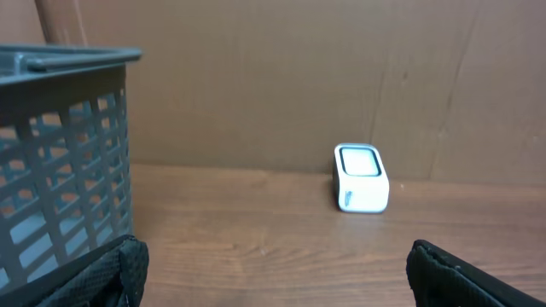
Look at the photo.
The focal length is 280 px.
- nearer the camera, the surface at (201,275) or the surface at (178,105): The surface at (201,275).
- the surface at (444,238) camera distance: 45.3 cm.
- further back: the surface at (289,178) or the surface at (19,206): The surface at (289,178).
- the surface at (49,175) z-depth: 21.4 cm.
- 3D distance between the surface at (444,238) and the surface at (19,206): 53.8 cm.
